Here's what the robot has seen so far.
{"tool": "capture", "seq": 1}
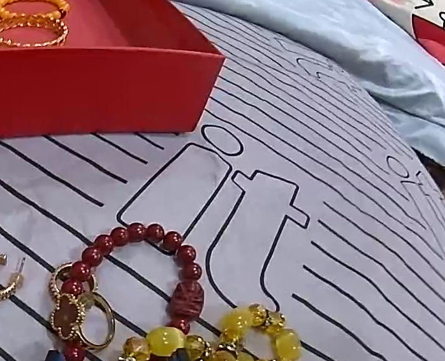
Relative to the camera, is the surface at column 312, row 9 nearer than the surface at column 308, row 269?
No.
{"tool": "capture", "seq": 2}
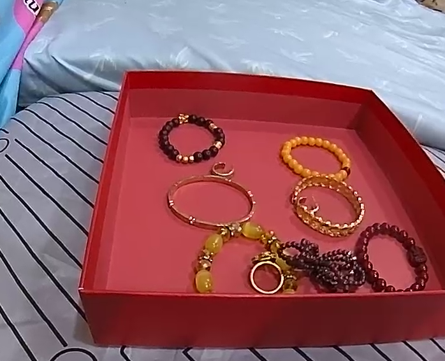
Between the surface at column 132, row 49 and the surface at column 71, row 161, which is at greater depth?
The surface at column 132, row 49.
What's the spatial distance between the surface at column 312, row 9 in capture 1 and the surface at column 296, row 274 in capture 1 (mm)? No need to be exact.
Approximately 452 mm.
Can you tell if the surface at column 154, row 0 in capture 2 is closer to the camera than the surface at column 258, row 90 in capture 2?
No.
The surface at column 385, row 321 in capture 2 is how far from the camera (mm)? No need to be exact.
Approximately 187 mm.
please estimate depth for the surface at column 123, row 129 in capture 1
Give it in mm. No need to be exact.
Approximately 197 mm.
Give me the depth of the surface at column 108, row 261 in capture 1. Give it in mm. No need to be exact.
Approximately 144 mm.
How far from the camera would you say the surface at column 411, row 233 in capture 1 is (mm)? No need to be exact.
Approximately 255 mm.
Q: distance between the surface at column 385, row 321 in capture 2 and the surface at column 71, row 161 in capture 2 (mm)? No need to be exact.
Approximately 258 mm.
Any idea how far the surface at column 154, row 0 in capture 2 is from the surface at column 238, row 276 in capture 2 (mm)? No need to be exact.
Approximately 537 mm.
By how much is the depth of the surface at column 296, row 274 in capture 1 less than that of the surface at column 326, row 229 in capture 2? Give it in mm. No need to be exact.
86 mm.
